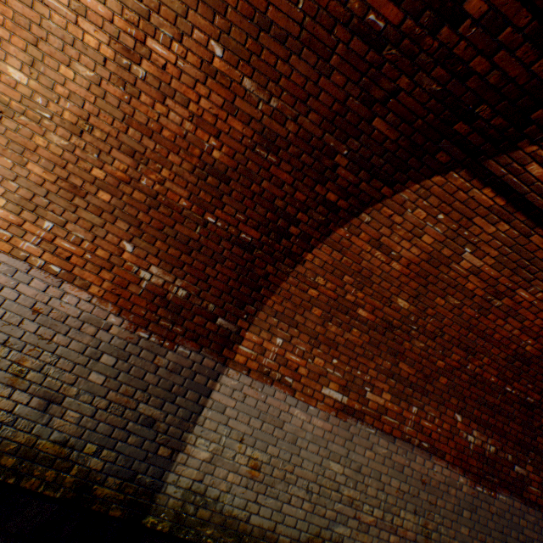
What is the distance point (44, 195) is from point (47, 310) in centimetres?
120

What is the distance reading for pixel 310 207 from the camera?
3.19m

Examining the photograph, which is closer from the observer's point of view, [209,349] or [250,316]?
[209,349]

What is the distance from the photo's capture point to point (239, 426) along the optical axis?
3014mm

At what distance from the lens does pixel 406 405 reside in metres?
3.73

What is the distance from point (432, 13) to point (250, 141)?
5.67 feet

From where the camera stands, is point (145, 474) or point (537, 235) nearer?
point (145, 474)

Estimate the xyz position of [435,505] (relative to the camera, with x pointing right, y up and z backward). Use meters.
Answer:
(2.16, -3.07, -3.57)

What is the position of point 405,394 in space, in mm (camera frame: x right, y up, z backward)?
(1857, -1705, -3750)

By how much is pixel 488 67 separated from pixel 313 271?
7.63 ft

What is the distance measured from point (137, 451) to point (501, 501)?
5.02 m

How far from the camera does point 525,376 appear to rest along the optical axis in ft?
13.4

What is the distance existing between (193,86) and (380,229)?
8.31ft

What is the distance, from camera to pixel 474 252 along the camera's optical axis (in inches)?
128

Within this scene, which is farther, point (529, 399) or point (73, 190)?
point (529, 399)

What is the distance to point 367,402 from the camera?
11.7 ft

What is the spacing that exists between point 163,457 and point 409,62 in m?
4.09

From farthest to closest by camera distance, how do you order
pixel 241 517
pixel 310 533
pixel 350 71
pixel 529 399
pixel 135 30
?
pixel 529 399, pixel 310 533, pixel 241 517, pixel 135 30, pixel 350 71

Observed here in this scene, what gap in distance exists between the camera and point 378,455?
11.4 feet

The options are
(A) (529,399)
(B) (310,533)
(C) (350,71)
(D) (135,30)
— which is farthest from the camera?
(A) (529,399)

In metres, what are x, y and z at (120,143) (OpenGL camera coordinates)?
(-1.63, 1.38, -2.93)

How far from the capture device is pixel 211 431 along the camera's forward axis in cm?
291

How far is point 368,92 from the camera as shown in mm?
2414
